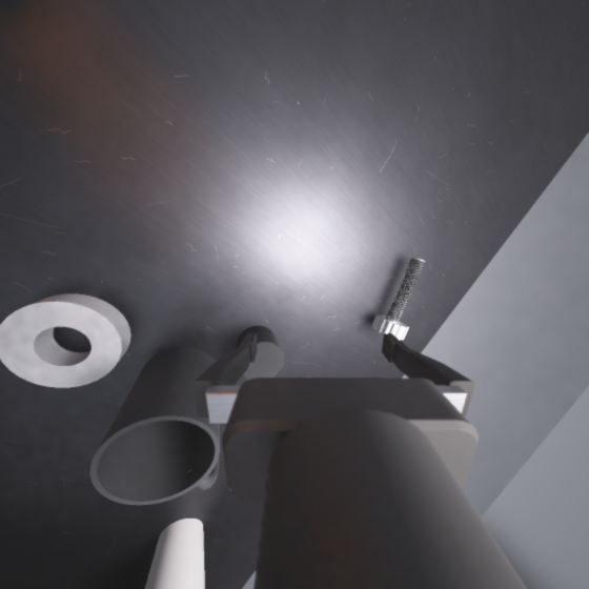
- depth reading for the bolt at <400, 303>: 9.5 inches
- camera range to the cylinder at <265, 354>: 7.4 inches
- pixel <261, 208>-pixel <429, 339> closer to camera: Pixel <261, 208>
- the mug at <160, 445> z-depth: 6.9 inches
